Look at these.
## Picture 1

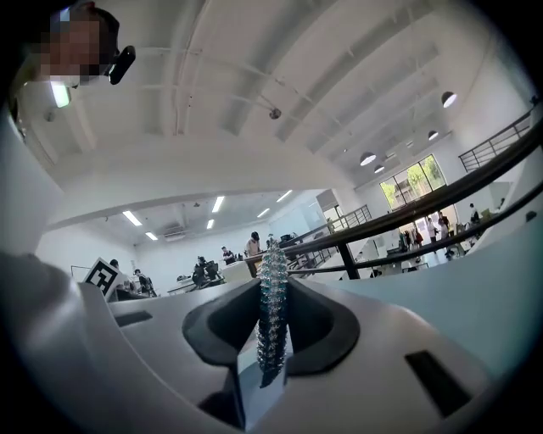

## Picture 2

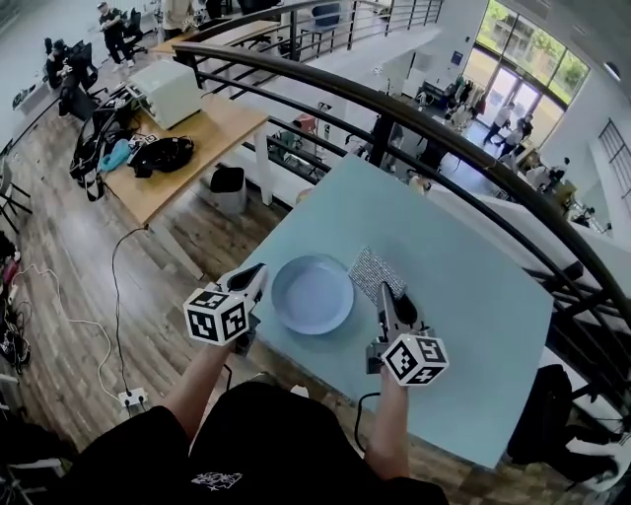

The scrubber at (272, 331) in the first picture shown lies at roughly 0.07 m from the camera.
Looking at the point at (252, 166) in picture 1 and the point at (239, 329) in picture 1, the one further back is the point at (252, 166) in picture 1.
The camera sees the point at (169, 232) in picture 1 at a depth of 4.79 m.
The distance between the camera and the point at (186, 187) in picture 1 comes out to 1.71 m.
